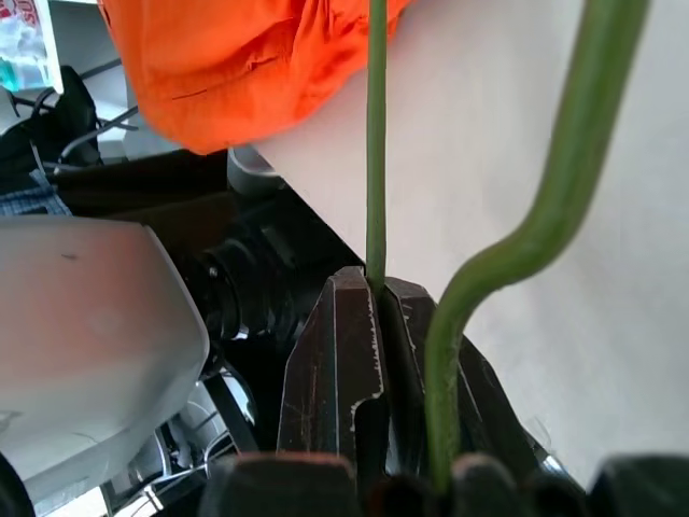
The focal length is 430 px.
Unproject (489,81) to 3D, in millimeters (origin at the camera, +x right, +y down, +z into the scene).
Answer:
(50, -58, 139)

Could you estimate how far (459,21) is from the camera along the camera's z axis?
0.14 metres

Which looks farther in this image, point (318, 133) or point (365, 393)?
point (318, 133)

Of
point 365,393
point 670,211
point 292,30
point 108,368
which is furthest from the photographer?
point 108,368

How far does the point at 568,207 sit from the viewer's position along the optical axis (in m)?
0.07

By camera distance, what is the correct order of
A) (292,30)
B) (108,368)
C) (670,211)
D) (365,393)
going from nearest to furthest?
1. (365,393)
2. (670,211)
3. (292,30)
4. (108,368)

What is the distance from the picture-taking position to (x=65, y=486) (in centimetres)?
24.2

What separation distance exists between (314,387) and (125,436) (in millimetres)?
265

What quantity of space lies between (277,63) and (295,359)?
157 mm

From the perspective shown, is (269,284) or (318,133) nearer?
(318,133)

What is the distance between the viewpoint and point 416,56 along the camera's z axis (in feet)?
0.51

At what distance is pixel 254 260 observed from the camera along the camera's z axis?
350 millimetres

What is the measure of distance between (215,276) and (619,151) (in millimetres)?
291

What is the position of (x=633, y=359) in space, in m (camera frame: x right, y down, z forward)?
(0.089, 0.031, 0.125)

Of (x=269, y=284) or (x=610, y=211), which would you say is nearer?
(x=610, y=211)

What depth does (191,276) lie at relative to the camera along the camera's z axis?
331mm

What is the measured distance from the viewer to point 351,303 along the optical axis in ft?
0.24

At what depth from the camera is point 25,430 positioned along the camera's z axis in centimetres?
22.0

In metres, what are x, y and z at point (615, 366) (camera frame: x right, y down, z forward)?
(0.087, 0.034, 0.130)

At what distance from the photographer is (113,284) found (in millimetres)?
280

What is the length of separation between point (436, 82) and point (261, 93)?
8.8 cm

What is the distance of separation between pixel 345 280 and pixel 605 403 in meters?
0.11

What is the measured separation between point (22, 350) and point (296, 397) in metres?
0.24
